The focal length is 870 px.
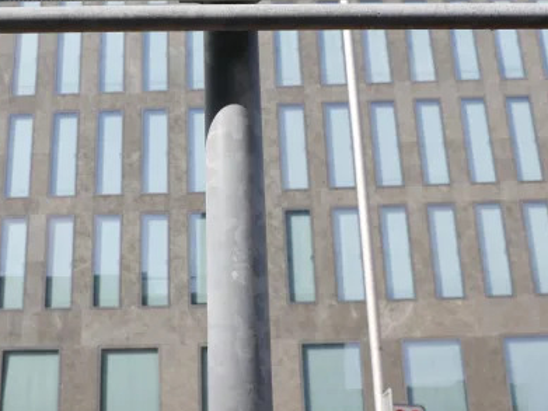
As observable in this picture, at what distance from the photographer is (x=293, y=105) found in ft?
101

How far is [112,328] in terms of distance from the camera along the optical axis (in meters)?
28.2

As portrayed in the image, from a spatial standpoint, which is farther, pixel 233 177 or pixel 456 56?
pixel 456 56

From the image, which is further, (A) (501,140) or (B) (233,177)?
(A) (501,140)

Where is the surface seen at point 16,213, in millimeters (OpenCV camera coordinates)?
(-8751, 296, 29098)

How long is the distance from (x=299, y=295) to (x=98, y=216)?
7153 mm

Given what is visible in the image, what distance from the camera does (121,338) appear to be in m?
28.1

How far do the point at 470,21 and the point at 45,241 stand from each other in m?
28.3

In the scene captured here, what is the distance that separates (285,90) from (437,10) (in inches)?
1170

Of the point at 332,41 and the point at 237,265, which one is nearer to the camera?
the point at 237,265

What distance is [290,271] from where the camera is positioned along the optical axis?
1136 inches

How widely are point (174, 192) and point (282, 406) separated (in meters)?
7.71

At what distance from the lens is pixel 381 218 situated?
97.3 feet

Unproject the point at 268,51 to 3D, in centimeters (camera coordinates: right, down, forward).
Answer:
(-22, -563, 3158)

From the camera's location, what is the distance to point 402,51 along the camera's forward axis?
31649 millimetres

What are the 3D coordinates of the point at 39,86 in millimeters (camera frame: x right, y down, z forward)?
(-8433, -4275, 30609)

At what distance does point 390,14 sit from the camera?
1608 millimetres

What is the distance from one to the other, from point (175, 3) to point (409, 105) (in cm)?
3004

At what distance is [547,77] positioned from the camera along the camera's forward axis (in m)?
31.4

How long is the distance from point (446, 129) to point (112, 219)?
11.9 m

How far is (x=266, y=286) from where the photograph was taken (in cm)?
146
